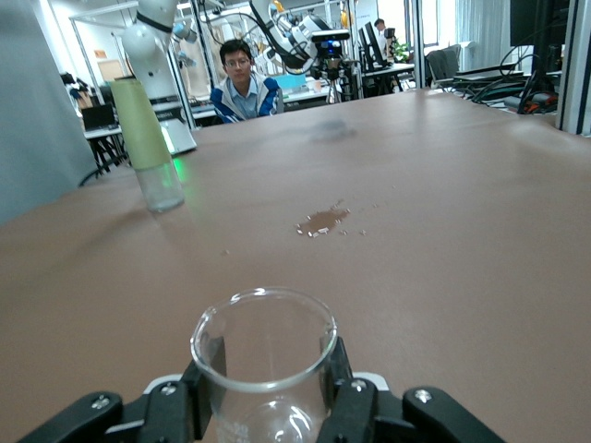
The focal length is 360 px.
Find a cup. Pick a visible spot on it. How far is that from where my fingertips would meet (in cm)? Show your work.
Where the fingertips would meet: at (274, 353), depth ≈ 16.4 cm
Cup: at (275, 332), depth ≈ 15.2 cm
Forward = object depth − fingertip depth = 15.2 − 16.4 = -1.2 cm
Right of the fingertips ≈ 0.1 cm
Down from the fingertips ≈ -1.3 cm
Distance = √(forward² + right² + down²) = √((-1.2)² + 0.1² + (-1.3)²) = 1.8 cm
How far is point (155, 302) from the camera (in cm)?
38.5
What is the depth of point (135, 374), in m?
0.290
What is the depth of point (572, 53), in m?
0.587
